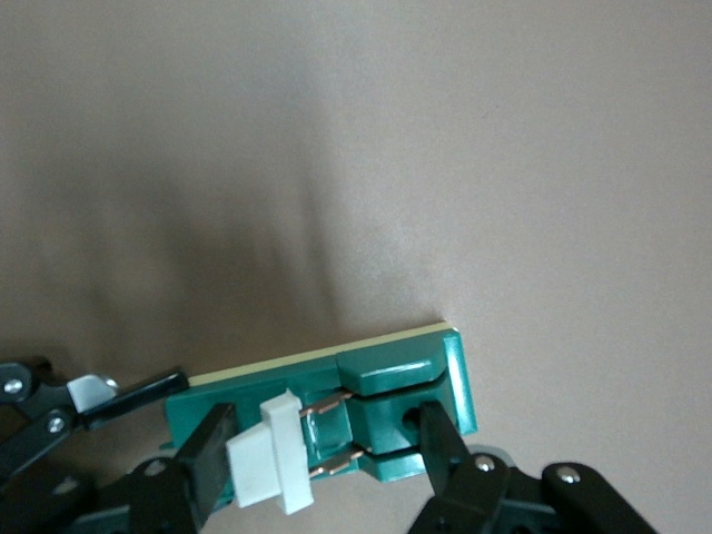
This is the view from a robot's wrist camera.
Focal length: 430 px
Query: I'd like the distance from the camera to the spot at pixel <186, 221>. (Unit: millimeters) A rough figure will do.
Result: 184 mm.
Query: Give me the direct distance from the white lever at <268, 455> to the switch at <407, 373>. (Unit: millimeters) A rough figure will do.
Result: 55 mm.
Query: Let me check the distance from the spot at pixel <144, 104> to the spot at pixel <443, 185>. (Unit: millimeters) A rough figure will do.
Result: 133 mm.
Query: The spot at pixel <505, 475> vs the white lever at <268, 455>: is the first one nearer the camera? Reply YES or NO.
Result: YES.
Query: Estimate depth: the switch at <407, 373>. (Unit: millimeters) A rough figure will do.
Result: 151 mm.
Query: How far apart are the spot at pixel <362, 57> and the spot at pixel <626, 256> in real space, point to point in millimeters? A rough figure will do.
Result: 156 mm.
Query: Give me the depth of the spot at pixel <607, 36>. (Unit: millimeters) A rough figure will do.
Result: 198 mm.
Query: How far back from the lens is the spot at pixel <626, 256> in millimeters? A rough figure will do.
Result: 206 mm.
